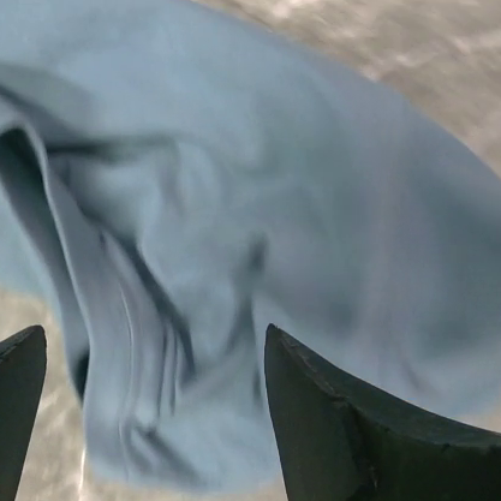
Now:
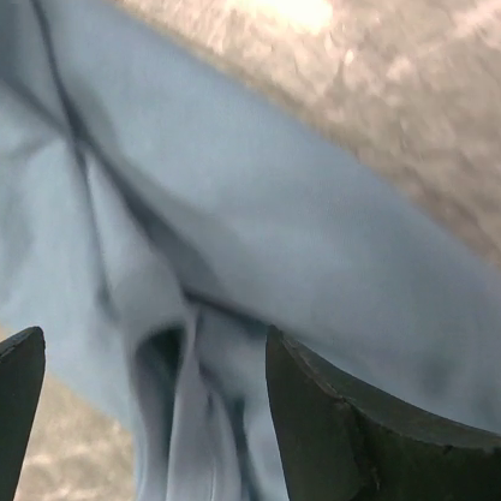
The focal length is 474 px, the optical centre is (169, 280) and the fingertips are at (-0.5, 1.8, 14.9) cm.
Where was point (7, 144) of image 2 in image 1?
out of view
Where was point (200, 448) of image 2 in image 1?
[97, 266]
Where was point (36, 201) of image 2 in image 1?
out of view
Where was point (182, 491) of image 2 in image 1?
[96, 313]
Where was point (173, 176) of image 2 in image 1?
[1, 46]
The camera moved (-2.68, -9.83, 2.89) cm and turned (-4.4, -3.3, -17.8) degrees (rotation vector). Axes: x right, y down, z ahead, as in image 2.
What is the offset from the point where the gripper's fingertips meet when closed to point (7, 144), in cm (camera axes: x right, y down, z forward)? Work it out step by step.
In image 1: out of view, so can't triangulate
Depth by eye ≈ 17.1 cm
Right of the camera = (x − centre x) × depth / focal length = (7 − 169) × 17.1 / 474 = -5.8 cm
Down from the camera = (y − centre y) × depth / focal length = (144 − 280) × 17.1 / 474 = -4.9 cm
Offset = (right, down, depth) − fingertips = (-5.8, -4.9, 17.1) − (-0.5, 1.8, 14.9) = (-5.3, -6.7, 2.2) cm
Between the fingers? no
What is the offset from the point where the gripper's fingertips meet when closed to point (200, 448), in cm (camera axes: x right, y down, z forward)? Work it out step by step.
In image 1: (97, 266)
Lens distortion: small
With the camera's turn undone = (97, 266) rotated by (4.4, 3.3, 17.8) degrees = (137, 213)
Disparity in y = 213 − 448 = -235 px
Pixels from centre = 213 − 280 = -67 px
Depth = (focal length × move down − pixels from centre × move ahead) / disparity = (474 × (-9.83) − (-67) × 2.89) / (-235) = (-4659.42 − (-193.63)) / (-235) = -4465.79 / (-235) = 19.0 cm
Right of the camera = (x − centre x) × depth / focal length = (200 − 169) × 19.0 / 474 = 1.2 cm
Down from the camera = (y − centre y) × depth / focal length = (448 − 280) × 19.0 / 474 = 6.7 cm
Offset = (right, down, depth) − fingertips = (1.2, 6.7, 19.0) − (-0.5, 1.8, 14.9) = (1.7, 4.9, 4.1) cm
Between the fingers? no
